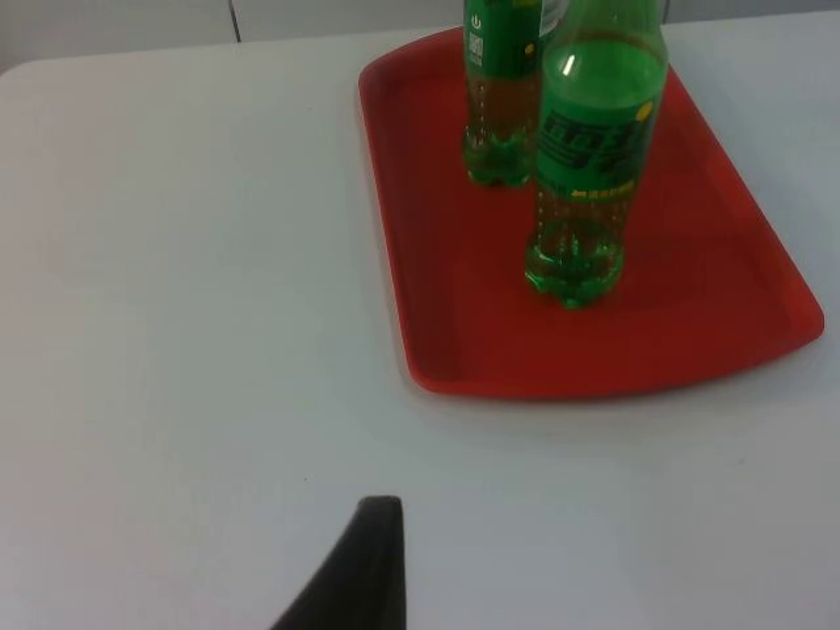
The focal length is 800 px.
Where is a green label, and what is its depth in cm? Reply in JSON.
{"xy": [500, 26], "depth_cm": 48.6}
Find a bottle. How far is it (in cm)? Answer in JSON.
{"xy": [605, 59], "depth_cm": 38.8}
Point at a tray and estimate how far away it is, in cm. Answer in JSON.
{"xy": [713, 301], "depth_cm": 51.5}
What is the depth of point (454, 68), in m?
0.68
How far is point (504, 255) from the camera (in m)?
0.55
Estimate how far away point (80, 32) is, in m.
0.70
